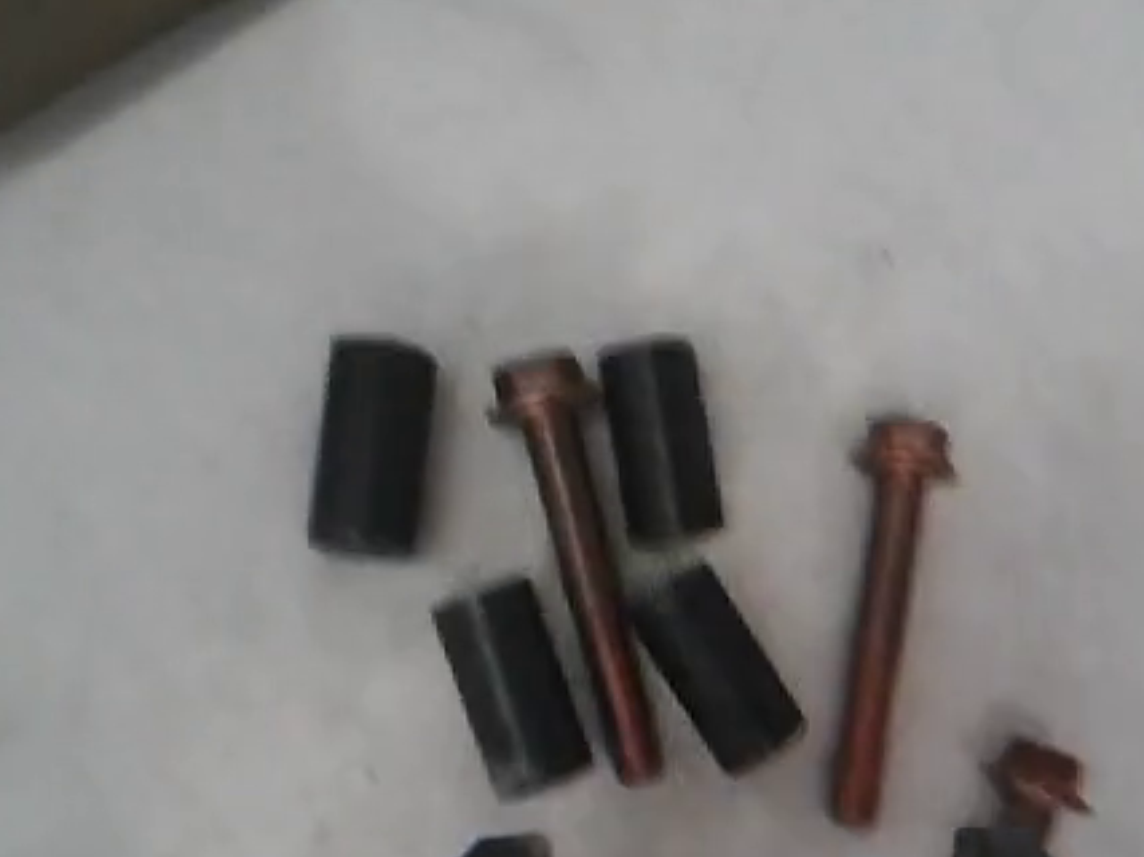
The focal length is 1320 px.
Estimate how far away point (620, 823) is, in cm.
23.1
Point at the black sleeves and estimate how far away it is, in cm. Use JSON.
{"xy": [379, 448], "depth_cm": 21.3}
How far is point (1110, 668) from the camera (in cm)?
25.6
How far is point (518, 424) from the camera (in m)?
0.224
